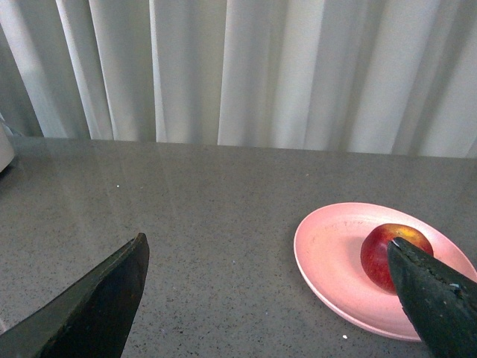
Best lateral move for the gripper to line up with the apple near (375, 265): right.
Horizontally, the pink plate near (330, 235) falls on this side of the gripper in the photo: right
